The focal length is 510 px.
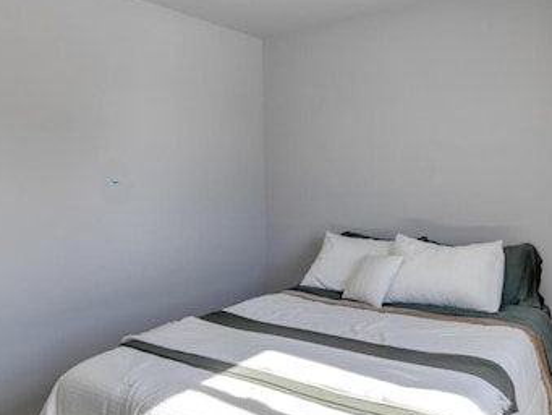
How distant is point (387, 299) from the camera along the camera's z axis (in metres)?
2.74

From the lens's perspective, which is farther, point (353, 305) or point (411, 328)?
point (353, 305)

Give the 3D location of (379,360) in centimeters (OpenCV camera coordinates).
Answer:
(40, 58, 191)

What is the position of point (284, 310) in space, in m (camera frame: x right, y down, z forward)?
(0.05, 0.53, 2.62)

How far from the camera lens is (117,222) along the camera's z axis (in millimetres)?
3101

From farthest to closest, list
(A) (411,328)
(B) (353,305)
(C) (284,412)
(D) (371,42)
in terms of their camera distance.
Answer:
(D) (371,42)
(B) (353,305)
(A) (411,328)
(C) (284,412)

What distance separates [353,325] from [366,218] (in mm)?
1268

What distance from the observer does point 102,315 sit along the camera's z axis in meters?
3.04

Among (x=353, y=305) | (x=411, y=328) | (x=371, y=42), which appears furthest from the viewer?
(x=371, y=42)

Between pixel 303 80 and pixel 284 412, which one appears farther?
pixel 303 80

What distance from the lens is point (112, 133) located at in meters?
3.07

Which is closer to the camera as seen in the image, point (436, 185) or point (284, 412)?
point (284, 412)

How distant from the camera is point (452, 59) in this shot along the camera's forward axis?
10.0ft

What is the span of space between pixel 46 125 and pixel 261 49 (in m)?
1.84

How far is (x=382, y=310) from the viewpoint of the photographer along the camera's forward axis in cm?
261

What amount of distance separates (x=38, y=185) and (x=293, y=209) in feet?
5.88

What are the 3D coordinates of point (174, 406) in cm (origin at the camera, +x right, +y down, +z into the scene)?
(-32, 63, 167)

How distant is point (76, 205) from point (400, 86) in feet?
6.89

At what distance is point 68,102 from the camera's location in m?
2.86

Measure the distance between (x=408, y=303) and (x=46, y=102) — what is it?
2179 mm

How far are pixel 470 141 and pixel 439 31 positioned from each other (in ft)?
2.38

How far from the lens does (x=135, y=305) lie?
3204 millimetres

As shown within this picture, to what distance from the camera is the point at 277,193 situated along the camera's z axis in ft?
13.2
